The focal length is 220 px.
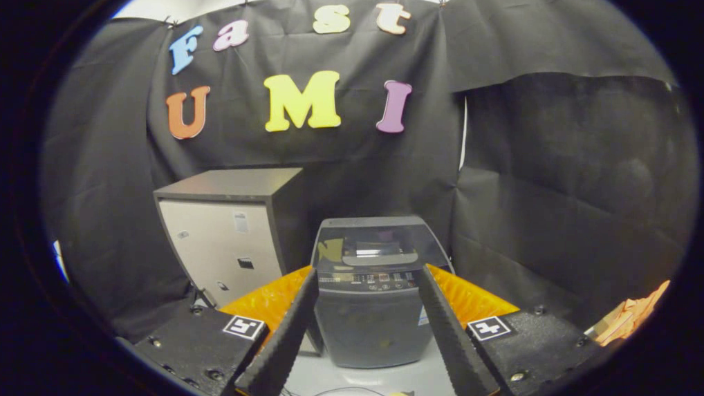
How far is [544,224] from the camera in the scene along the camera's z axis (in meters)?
0.56

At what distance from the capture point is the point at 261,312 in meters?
0.09

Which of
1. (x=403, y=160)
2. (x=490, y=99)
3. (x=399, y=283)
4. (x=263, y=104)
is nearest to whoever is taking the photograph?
(x=399, y=283)

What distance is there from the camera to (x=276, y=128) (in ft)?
3.11

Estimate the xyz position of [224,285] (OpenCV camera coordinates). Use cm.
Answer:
(-39.9, 31.5, 55.0)

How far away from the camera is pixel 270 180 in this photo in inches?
23.93

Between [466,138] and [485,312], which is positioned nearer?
[485,312]

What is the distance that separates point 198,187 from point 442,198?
1.05 metres

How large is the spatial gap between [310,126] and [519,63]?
0.94m

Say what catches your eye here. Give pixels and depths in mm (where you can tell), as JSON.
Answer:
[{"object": "control panel", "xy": [367, 280], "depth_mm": 503}, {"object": "pale floor", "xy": [367, 381]}]

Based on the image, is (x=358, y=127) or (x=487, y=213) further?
(x=358, y=127)

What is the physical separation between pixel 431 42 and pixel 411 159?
765 mm

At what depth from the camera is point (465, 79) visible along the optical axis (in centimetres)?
77.4

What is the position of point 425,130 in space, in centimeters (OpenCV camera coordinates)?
(35.3, -37.1, 99.2)

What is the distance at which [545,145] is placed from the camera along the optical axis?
519mm

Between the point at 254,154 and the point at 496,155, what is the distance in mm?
1103

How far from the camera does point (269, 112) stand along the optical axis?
0.92 m

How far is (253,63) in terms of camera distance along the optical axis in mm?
816
